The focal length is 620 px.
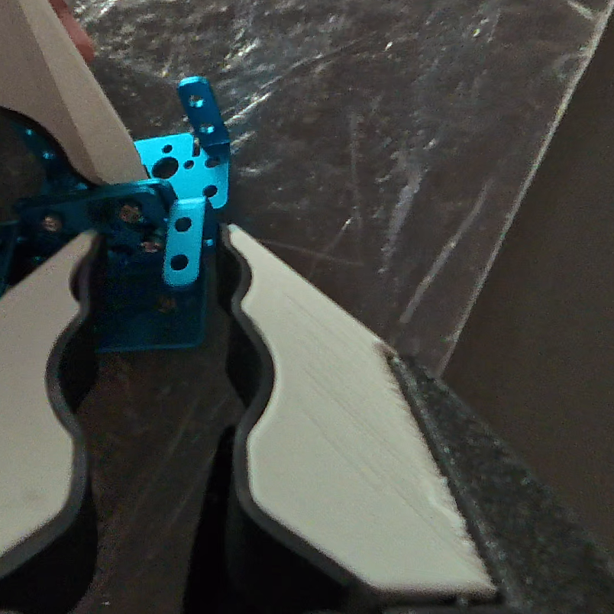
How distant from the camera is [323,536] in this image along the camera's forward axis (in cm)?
7.1

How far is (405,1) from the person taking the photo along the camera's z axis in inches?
7.01

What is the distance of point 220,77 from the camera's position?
0.587 ft

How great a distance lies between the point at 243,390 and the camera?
0.109 metres

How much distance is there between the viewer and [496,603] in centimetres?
6.9

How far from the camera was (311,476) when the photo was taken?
7.7cm

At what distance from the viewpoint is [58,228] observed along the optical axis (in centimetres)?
14.3

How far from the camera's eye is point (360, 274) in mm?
168

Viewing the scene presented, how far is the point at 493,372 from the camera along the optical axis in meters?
0.162
